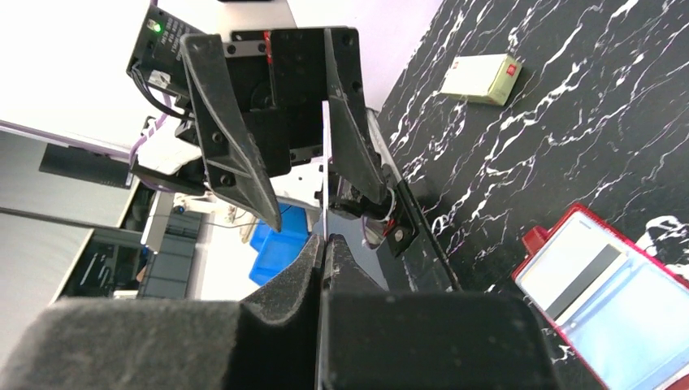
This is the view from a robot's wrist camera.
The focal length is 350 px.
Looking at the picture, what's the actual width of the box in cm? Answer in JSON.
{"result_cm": 6.2}

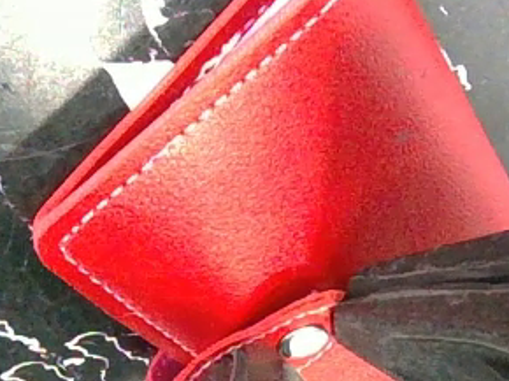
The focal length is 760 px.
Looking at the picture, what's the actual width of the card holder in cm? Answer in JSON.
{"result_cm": 5.4}

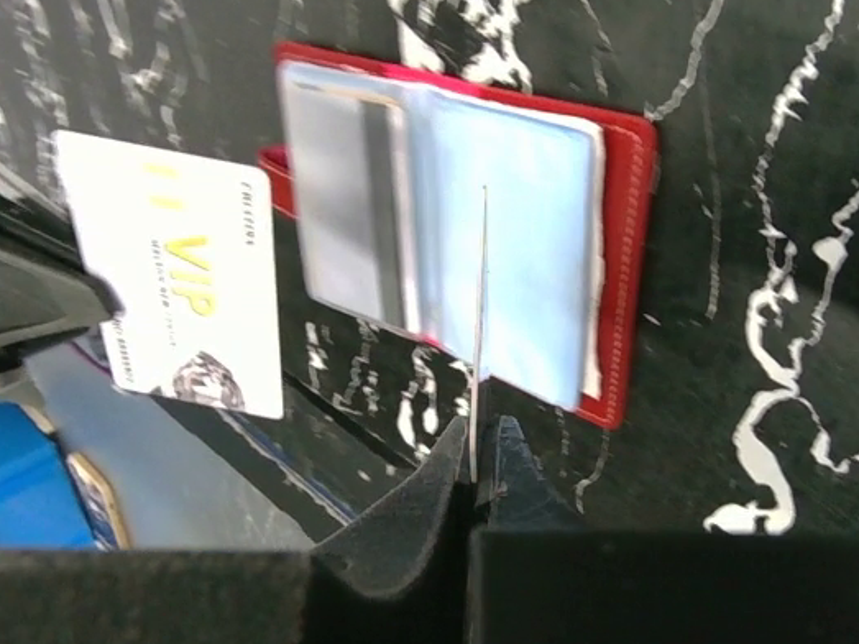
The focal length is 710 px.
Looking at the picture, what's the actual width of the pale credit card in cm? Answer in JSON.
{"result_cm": 4.9}

